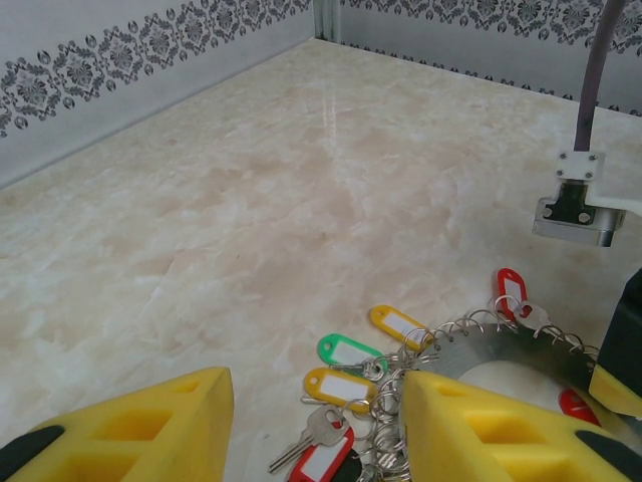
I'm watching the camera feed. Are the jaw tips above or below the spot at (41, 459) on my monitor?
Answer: Above.
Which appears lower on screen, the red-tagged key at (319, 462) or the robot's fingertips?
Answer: The red-tagged key at (319, 462).
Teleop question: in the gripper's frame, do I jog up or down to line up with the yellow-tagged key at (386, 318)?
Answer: Down.
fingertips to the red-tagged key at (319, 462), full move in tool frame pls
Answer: 2 millimetres to the right, 143 millimetres down and 81 millimetres forward.
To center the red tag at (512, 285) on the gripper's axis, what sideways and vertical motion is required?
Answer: 150 millimetres to the right and 89 millimetres down.
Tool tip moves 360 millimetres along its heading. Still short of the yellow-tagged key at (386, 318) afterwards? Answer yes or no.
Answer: No.
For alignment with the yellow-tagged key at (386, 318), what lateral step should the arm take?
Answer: 51 millimetres to the right.
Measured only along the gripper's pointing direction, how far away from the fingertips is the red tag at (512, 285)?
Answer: Around 189 millimetres.
